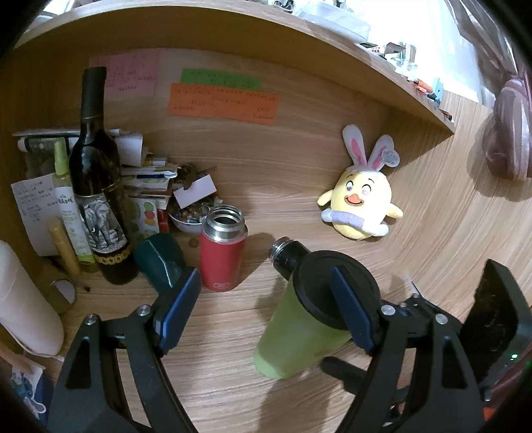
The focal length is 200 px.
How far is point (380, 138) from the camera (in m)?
0.46
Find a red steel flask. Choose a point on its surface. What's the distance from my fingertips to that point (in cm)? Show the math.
Where the fingertips would meet: at (266, 269), depth ≈ 13.1 cm
Red steel flask: at (223, 246), depth ≈ 24.1 cm
Ahead = object depth − fingertip depth = 24.1 − 13.1 = 11.0 cm
Right of the fingertips ≈ -5.3 cm
Down from the fingertips ≈ 0.2 cm
Straight-line distance = √(ahead² + right² + down²) = √(11.0² + (-5.3)² + 0.2²) = 12.2 cm
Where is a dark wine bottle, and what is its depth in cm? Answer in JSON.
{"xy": [96, 187], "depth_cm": 16.5}
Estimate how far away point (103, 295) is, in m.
0.22
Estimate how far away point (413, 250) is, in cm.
40.8
